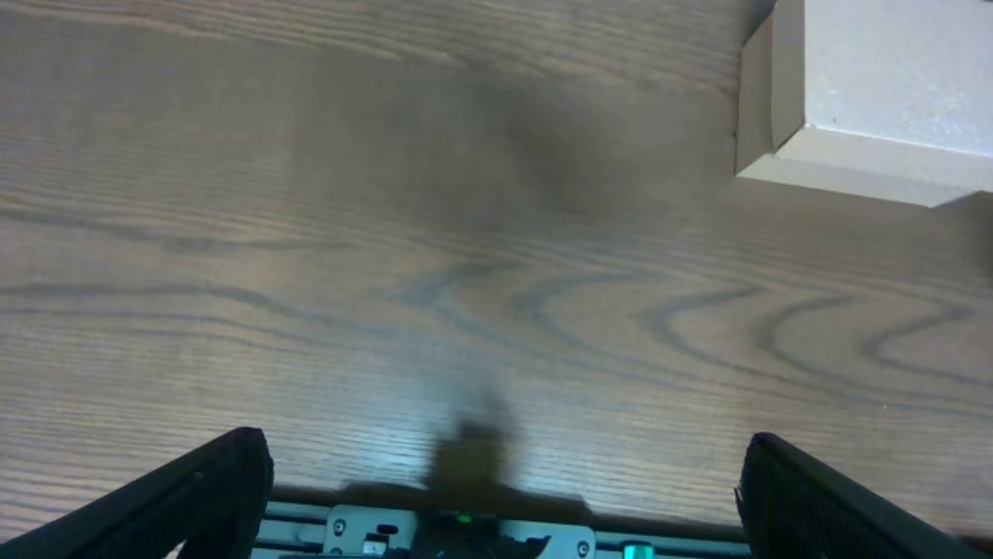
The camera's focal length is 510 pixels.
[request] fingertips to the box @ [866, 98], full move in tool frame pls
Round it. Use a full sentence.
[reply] In the end effector's own frame, reaching the box @ [866, 98] takes a move of 0.27 meters to the right, 0.03 meters up and 0.31 meters forward.
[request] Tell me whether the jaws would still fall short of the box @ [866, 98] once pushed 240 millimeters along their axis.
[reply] Yes
